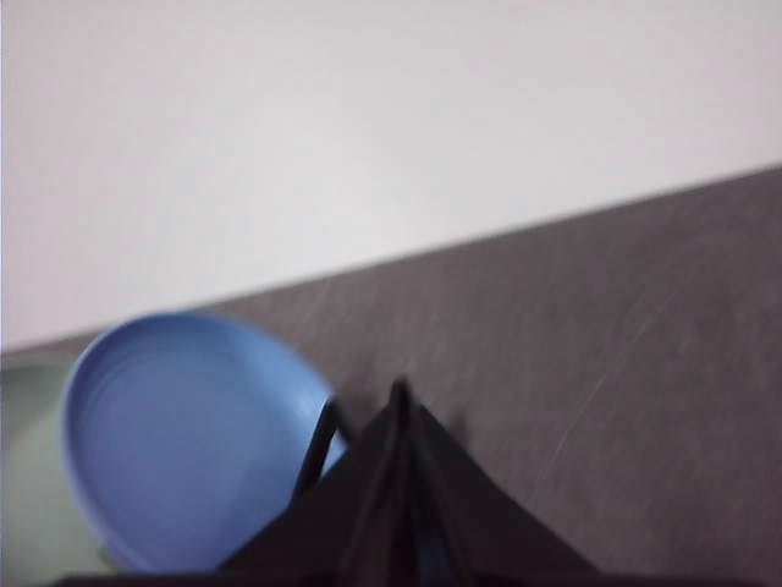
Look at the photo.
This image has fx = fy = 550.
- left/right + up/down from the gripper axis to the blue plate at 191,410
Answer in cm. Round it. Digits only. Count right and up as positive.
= [-14, -13]
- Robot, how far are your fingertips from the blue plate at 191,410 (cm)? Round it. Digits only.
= 27
